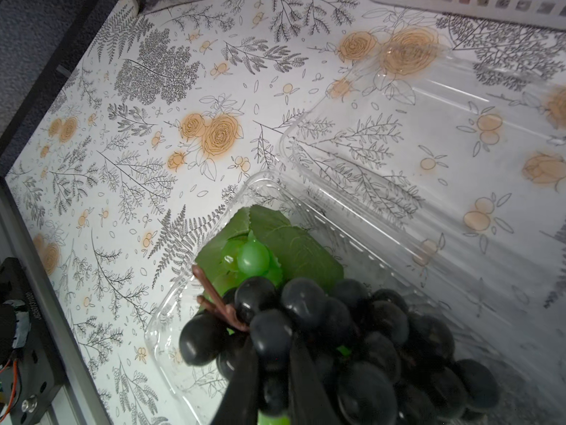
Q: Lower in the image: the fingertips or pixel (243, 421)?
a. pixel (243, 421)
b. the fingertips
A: a. pixel (243, 421)
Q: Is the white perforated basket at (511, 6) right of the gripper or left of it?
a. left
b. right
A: b. right
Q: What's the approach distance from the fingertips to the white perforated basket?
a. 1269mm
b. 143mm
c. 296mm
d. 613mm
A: b. 143mm
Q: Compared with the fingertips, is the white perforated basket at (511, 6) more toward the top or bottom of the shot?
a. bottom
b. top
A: b. top
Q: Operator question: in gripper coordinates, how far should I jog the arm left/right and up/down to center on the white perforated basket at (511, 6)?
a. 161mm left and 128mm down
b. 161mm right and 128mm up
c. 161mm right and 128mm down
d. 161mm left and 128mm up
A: b. 161mm right and 128mm up
